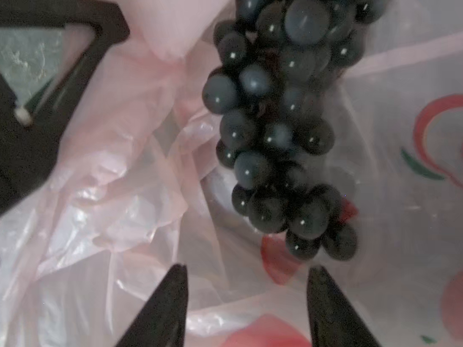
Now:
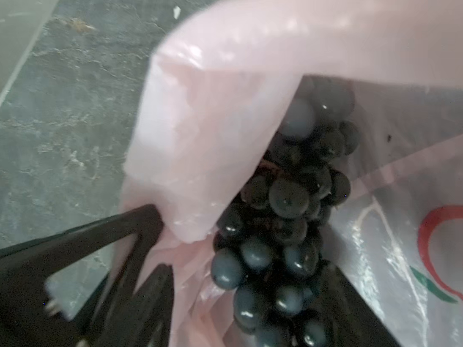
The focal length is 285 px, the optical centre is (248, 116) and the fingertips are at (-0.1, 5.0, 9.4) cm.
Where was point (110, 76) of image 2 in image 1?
out of view
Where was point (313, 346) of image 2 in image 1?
[288, 187]
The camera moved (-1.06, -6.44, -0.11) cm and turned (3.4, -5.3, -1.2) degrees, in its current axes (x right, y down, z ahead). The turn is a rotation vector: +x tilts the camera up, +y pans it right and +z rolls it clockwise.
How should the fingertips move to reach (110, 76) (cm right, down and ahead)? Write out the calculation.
Match in image 1: out of view, so can't triangulate
Estimated depth ≈ 25.6 cm
Right of the camera ≈ -12.4 cm
Down from the camera ≈ -3.4 cm
From the fingertips = (right, down, depth) - fingertips = (-12.4, -3.4, 25.6) - (-0.1, 5.0, 9.4) = (-12.3, -8.4, 16.2) cm
If I closed now, would that point be between the fingertips? no
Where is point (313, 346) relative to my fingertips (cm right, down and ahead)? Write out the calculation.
Match in image 1: (288, 187)
Lens distortion: small
Without the rotation = (288, 187) rotated by (-3.4, 5.3, 1.2) degrees = (315, 208)
Shift in y = 208 - 346 = -138 px
Pixels from centre = 208 - 116 = 92 px
Depth = (focal length * move down - pixels from centre * move ahead) / shift = (285 * (-6.44) - 92 * (-0.11)) / (-138) = (-1835.4 - (-10.12)) / (-138) = -1825.28 / (-138) = 13.2 cm
Right of the camera ≈ 3.1 cm
Down from the camera ≈ 10.0 cm
From the fingertips = (right, down, depth) - fingertips = (3.1, 10.0, 13.2) - (-0.1, 5.0, 9.4) = (3.2, 5.0, 3.8) cm
If I closed now, would that point be between the fingertips? no
